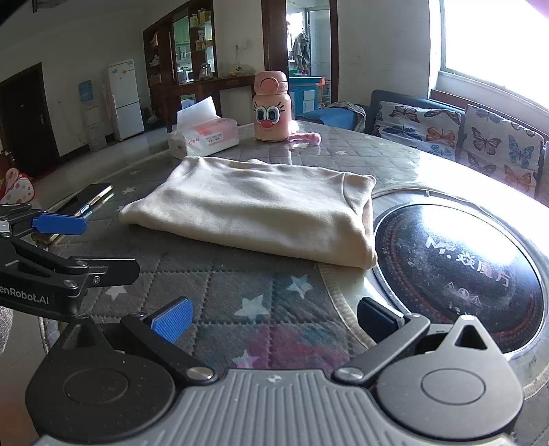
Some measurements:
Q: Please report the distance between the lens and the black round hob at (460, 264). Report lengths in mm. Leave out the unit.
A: 210
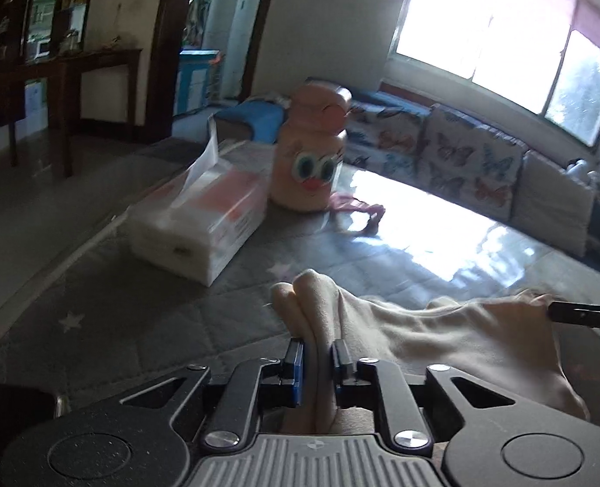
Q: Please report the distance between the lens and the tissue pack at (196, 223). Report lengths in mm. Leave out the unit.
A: 239
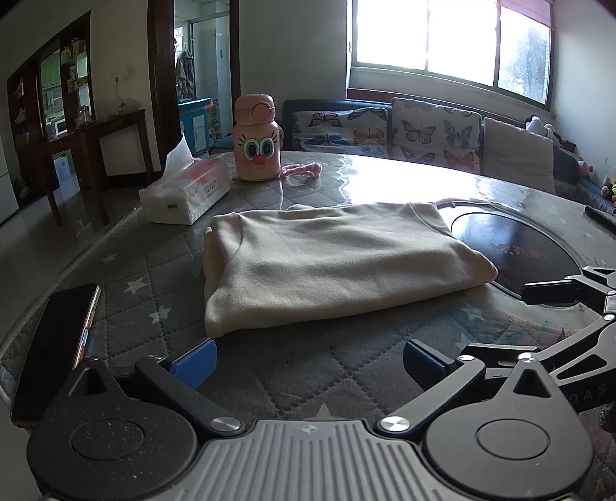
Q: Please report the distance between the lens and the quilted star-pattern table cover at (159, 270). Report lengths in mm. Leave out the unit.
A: 286
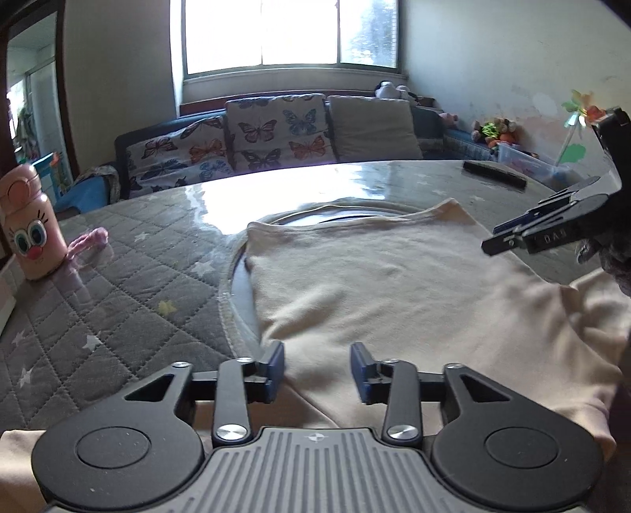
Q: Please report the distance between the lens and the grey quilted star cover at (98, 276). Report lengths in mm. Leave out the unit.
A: 269
